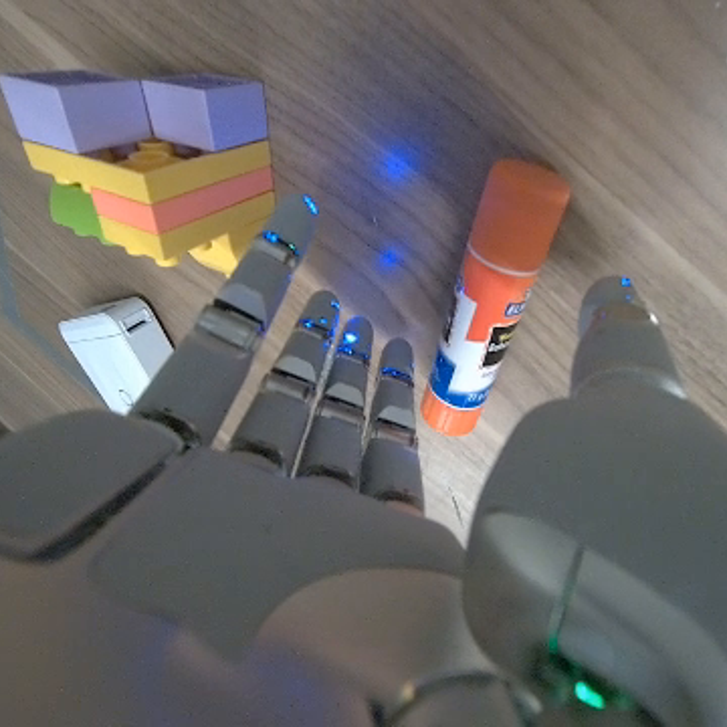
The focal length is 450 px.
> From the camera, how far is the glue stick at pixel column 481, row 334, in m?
0.166 metres
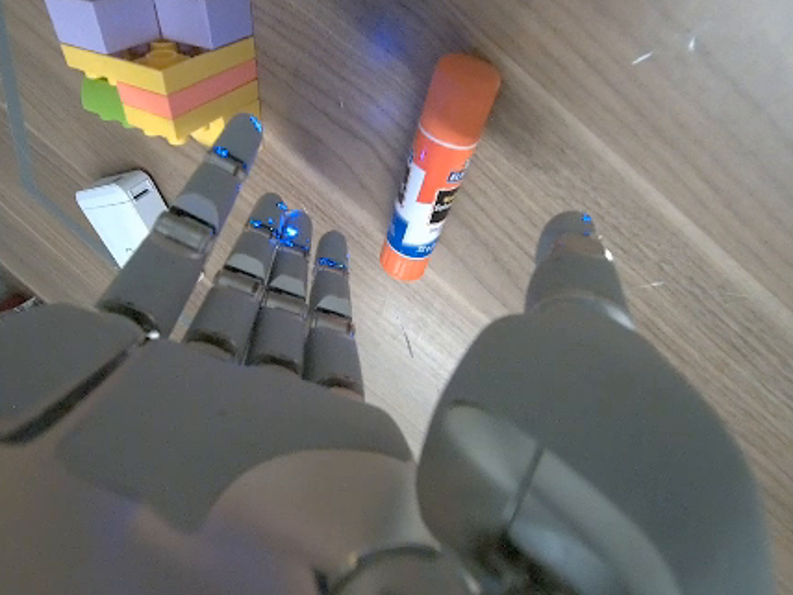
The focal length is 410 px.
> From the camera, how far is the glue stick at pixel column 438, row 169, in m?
0.181 metres
